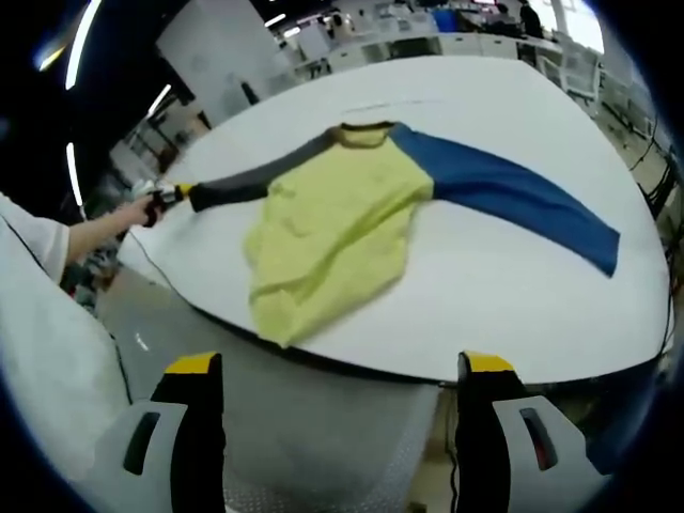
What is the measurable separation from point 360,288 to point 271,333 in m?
0.122

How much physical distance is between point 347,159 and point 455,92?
1.255 ft

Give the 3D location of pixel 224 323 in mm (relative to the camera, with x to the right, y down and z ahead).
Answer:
(-190, 111, 334)

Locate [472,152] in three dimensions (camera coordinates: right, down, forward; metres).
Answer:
(0.212, -0.165, 0.286)

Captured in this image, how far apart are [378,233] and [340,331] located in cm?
12.1

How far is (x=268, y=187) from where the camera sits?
441 mm

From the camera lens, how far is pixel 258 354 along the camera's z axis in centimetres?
28.4

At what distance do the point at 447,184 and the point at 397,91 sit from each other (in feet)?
1.501

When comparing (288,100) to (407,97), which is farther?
(288,100)

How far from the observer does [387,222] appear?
0.871ft

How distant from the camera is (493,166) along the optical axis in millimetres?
259

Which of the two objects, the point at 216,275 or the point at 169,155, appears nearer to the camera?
the point at 216,275

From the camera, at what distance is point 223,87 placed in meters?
2.034

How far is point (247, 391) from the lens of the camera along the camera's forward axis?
0.242 m

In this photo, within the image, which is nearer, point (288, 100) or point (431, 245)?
point (431, 245)

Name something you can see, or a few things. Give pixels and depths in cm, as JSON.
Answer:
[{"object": "white table", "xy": [502, 310], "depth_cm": 18.2}, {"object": "grey sleeve", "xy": [251, 182], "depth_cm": 49.6}, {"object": "long-sleeved garment", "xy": [337, 230], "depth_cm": 28.9}]

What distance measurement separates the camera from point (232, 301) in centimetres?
32.7

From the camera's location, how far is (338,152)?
0.417 m
